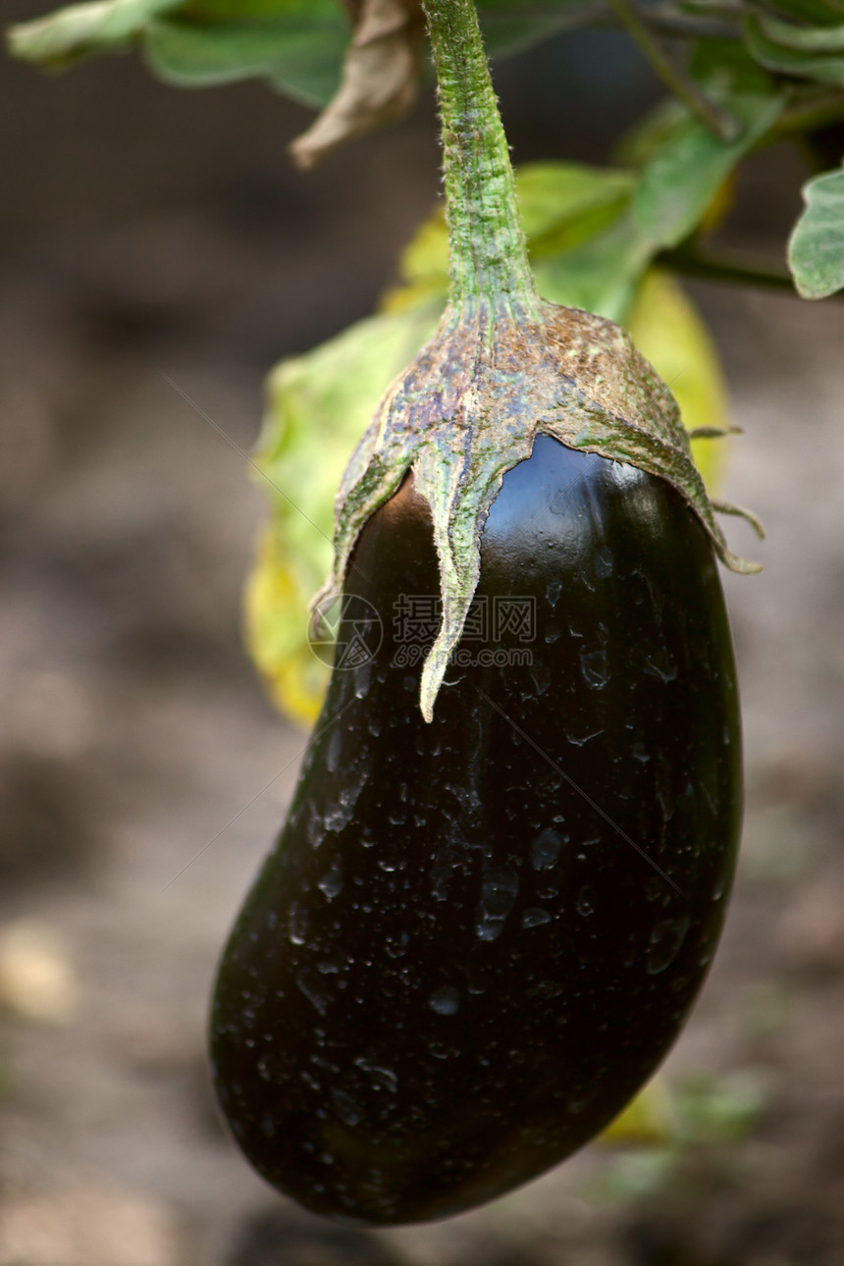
1. Give me the depth of the green leaf located at [310, 487]. (in millimeters) Leave out the unit.
498
2. For this image, determine the depth of pixel [543, 676]. (in millimeters) Leave out the unit.
346
3. Estimate how far from the lens the eggplant calyx is. (in millimeters) Leave out the unit.
346
4. Please tell me the depth of the eggplant located at [490, 859] as seen from the camera. (in millimeters) Leave out the unit.
353
